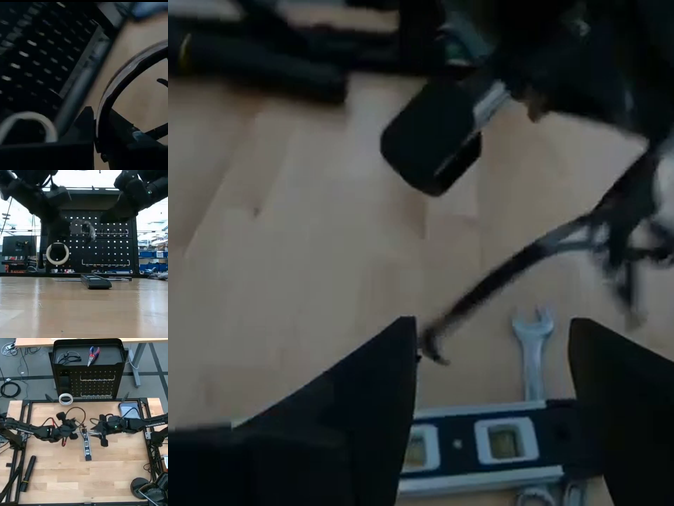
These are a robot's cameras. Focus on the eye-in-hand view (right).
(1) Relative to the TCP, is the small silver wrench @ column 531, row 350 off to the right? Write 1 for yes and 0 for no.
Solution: 1
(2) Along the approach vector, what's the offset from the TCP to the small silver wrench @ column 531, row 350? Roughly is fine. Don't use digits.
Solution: one hundred sixty millimetres
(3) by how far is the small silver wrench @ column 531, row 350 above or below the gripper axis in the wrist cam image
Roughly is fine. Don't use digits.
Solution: one hundred seven millimetres down
